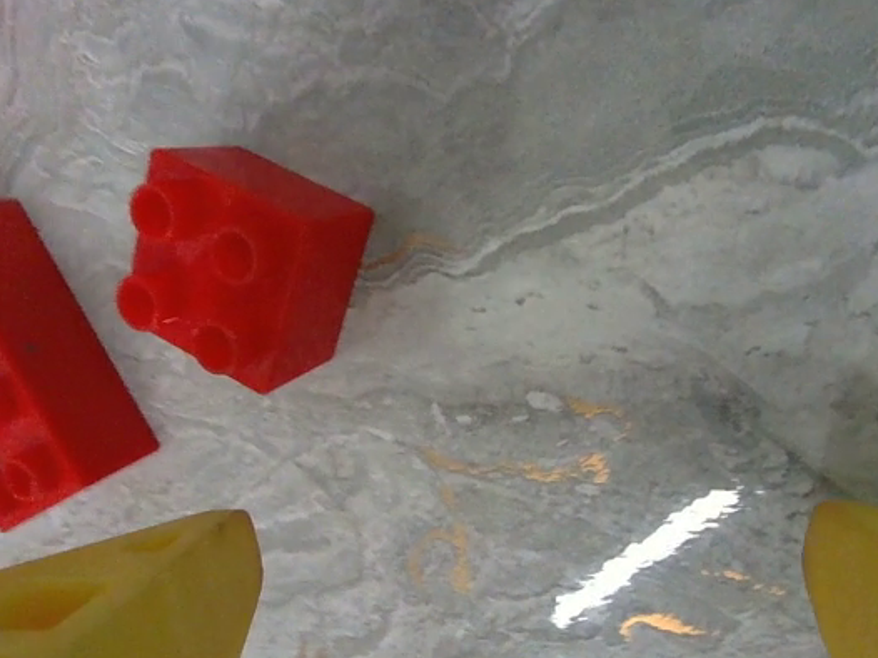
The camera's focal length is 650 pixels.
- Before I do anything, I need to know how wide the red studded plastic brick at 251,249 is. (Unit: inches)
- I'd estimate 1.4 in.
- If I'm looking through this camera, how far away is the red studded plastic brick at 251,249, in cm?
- The camera is 10.3 cm from the red studded plastic brick at 251,249.
